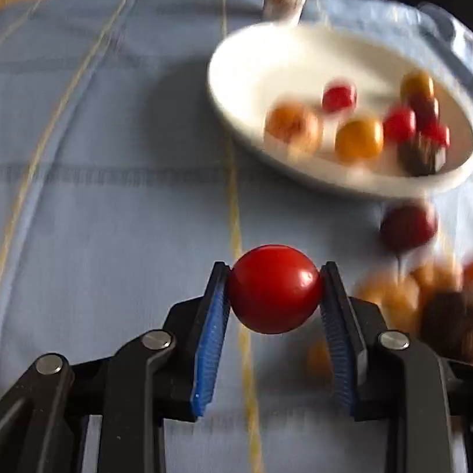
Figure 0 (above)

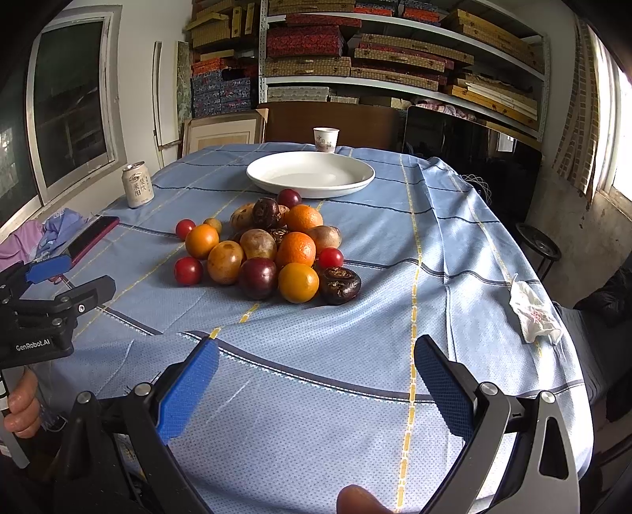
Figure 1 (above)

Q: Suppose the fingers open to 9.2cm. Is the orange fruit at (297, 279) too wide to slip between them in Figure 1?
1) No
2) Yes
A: 1
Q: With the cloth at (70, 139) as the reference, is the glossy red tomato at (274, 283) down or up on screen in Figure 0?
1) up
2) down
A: 2
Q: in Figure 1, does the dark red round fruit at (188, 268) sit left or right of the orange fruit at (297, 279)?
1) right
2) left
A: 2
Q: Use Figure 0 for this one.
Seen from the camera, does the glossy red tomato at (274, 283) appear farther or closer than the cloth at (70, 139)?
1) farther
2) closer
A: 2
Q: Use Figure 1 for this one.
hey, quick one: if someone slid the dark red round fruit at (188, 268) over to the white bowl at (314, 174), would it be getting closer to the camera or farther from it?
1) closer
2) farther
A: 2
